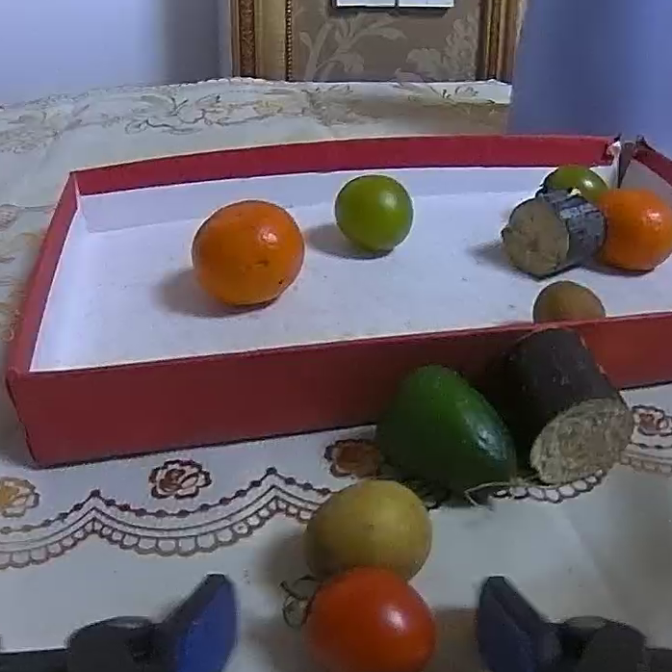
Estimate the width of the green fruit near <440, 429>: is it above 7.1 cm?
a. Yes
b. No
Answer: b. No
If the robot picked up the blue kettle, which horizontal direction would it need to carry it to reach the red tomato near <371, 633>?
a. left
b. right
Answer: a. left
Which vertical direction in the frame gets the green fruit near <440, 429> over to the red tomato near <371, 633>?
a. up
b. down
Answer: b. down
To get the blue kettle over to the green fruit near <440, 429>, would it have to go right or left in the image?
a. left
b. right
Answer: a. left
So to get the red tomato near <371, 633> to the blue kettle, are we moving it closer to the camera or farther from the camera?
a. closer
b. farther
Answer: b. farther
Along the camera's depth axis, is the blue kettle closer or farther than the green fruit near <440, 429>?
a. farther
b. closer
Answer: a. farther
Does the blue kettle need to move down or up in the image so that it reaches the green fruit near <440, 429>?
a. up
b. down
Answer: b. down
